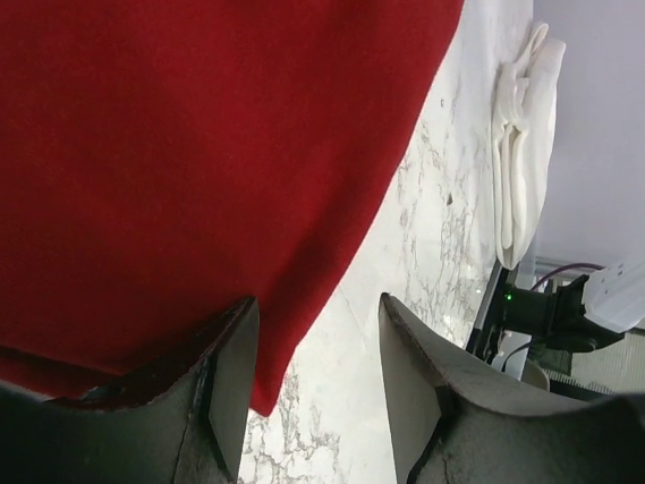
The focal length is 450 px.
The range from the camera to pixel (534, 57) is 55.6 centimeters.
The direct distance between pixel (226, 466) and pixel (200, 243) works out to 5.7 centimeters.
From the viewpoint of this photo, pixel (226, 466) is 10.0 centimeters away.
